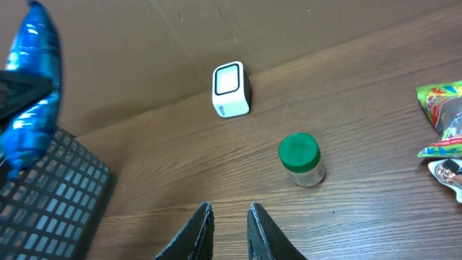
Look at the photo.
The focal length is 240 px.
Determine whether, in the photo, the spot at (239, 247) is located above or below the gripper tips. Below.
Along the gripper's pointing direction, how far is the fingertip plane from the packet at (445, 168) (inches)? 8 inches.
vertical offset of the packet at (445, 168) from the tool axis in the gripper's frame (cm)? Down by 12 centimeters.
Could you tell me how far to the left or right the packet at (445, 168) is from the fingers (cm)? Right by 31 centimeters.
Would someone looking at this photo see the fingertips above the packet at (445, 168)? No.
